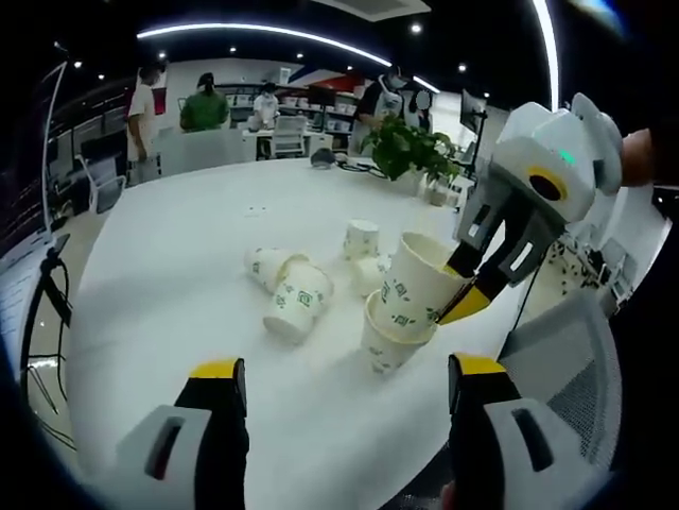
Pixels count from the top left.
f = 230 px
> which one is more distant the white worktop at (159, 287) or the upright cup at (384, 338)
the white worktop
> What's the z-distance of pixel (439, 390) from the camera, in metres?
around 0.228 metres
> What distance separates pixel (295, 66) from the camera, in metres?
around 3.816 metres
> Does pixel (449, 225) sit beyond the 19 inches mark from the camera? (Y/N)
Y
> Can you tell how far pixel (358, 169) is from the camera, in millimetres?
around 1087 millimetres
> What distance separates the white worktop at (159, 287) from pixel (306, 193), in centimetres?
around 52.6 centimetres
